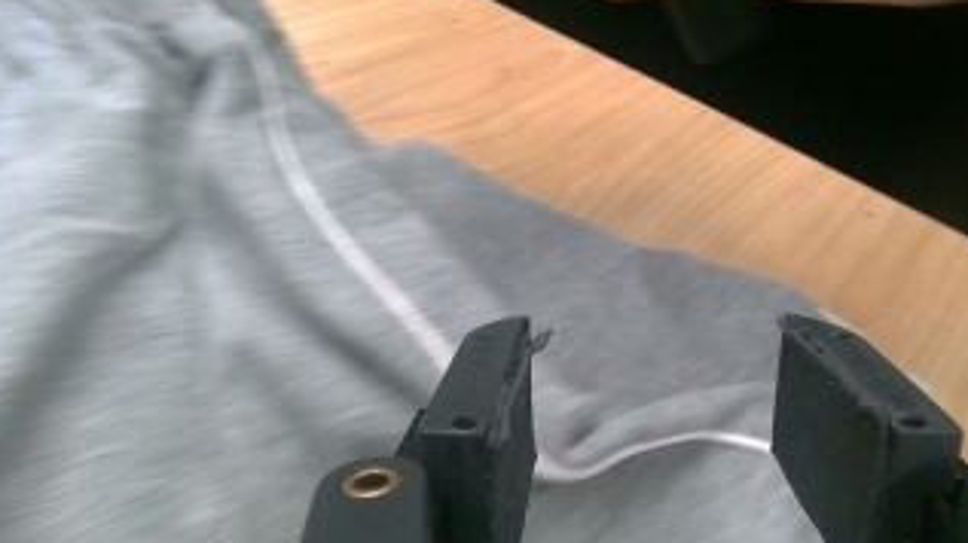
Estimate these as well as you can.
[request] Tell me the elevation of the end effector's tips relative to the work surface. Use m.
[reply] 0.087
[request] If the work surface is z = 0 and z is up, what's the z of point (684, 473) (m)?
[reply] 0.018
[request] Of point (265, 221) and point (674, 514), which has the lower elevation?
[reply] point (674, 514)
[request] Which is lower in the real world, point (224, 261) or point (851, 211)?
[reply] point (851, 211)
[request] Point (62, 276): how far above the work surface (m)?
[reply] 0.038
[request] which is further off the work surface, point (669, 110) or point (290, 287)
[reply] point (290, 287)
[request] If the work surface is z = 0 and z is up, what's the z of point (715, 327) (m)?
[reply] 0.018
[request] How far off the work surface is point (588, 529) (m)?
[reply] 0.016
